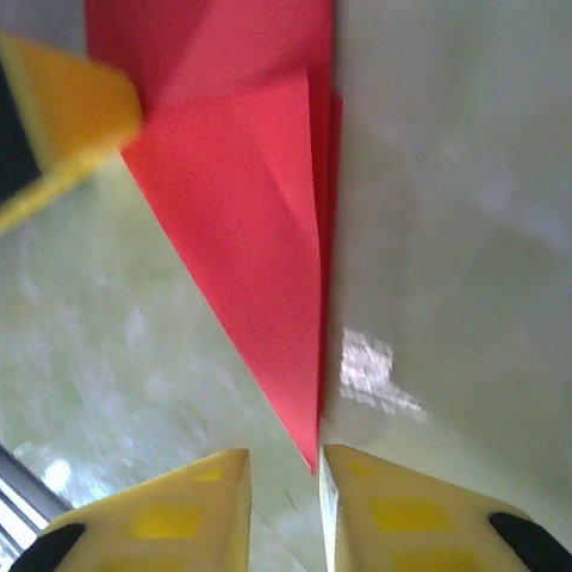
**How far do I need to slide sideways to line up with the slim bright red paper plane @ [229, 163] in m?**
left 0.015 m

**What's the approach-axis offset to the slim bright red paper plane @ [229, 163] from the fingertips in m?**
roughly 0.061 m

**In the end effector's frame, what's the up/down move from the current aim to the slim bright red paper plane @ [229, 163] in m?**
up 0.049 m

